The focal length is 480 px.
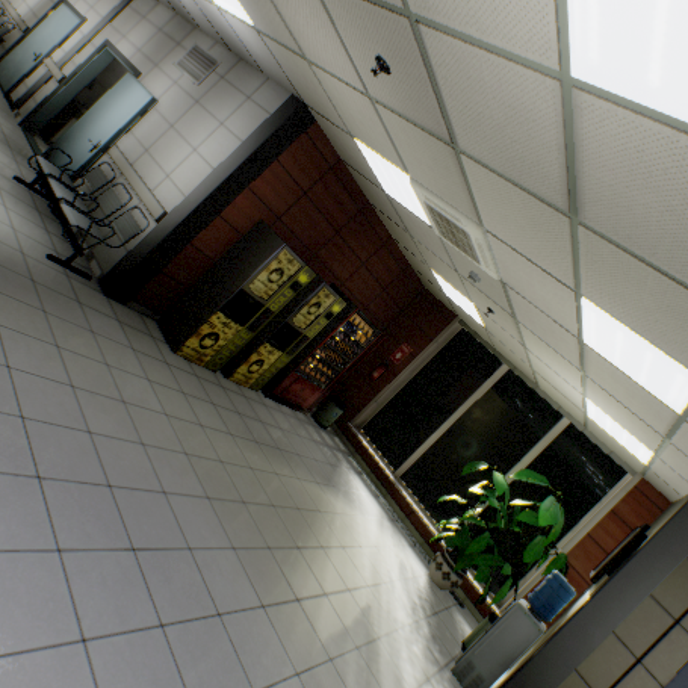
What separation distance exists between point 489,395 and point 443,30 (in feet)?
23.7

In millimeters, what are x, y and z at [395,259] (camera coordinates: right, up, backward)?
(956, 1556, -8650)

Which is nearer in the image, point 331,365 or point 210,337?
point 210,337

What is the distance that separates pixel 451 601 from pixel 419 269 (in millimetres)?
5260

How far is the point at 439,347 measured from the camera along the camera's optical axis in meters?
9.43

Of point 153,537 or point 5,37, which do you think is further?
point 5,37

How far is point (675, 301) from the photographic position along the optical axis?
2481 mm

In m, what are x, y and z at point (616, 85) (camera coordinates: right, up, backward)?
(1.00, 0.95, -1.64)

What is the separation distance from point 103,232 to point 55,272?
4.38 feet

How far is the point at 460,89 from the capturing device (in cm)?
254

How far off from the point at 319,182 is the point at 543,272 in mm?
3815

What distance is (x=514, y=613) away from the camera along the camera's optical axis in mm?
5281

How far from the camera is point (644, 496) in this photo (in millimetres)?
7009

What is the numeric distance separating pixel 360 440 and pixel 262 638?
579cm

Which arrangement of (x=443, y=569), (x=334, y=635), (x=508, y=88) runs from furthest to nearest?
(x=443, y=569), (x=334, y=635), (x=508, y=88)

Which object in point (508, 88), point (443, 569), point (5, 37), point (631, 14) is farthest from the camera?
point (5, 37)

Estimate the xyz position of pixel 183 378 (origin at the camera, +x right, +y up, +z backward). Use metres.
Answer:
(-1.85, -0.38, -5.84)

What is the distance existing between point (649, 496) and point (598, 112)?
22.9ft

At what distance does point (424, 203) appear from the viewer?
4.69m

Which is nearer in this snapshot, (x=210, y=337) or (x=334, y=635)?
(x=334, y=635)

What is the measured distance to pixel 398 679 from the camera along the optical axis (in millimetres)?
4439

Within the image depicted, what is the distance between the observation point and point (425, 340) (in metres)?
9.43

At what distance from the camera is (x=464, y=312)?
27.0 feet
